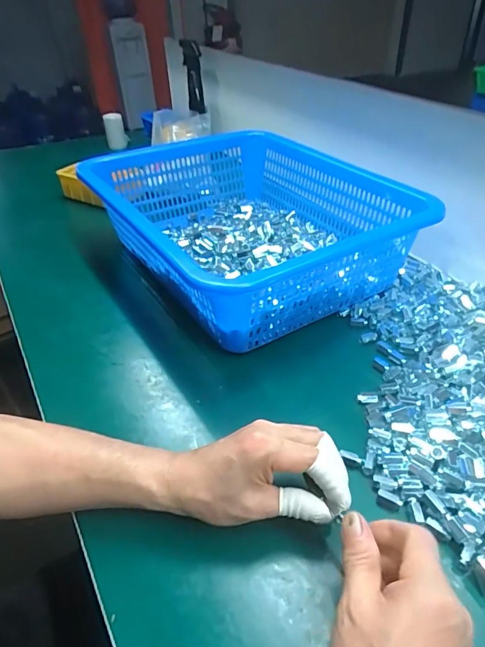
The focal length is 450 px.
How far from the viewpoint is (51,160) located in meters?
1.125

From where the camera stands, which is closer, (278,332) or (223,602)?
(223,602)

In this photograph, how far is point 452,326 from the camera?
534 millimetres

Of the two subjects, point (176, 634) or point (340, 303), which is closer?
point (176, 634)

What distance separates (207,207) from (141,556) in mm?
656

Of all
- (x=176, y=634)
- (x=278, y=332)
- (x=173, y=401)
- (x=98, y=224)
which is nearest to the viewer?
(x=176, y=634)

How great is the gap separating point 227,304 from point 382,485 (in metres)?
0.221

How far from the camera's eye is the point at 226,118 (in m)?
1.013

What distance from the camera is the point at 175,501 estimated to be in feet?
1.118

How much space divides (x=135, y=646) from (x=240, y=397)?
0.775 ft

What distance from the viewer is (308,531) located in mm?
357

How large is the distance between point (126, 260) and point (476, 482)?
0.573 m

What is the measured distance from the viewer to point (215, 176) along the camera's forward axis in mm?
850

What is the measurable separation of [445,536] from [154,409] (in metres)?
0.296

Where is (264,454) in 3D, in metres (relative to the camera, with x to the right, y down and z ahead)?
(0.017, 0.095, 0.322)

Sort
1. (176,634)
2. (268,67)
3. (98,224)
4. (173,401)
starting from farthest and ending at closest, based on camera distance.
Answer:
(268,67) → (98,224) → (173,401) → (176,634)

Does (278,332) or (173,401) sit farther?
(278,332)

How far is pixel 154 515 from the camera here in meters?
0.372

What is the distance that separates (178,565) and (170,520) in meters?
0.036

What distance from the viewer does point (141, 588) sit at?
13.07 inches

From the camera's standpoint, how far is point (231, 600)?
323mm

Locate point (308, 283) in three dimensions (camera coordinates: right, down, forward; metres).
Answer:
(0.076, -0.045, 0.506)

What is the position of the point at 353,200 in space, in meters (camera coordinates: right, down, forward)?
(0.178, -0.197, 0.708)
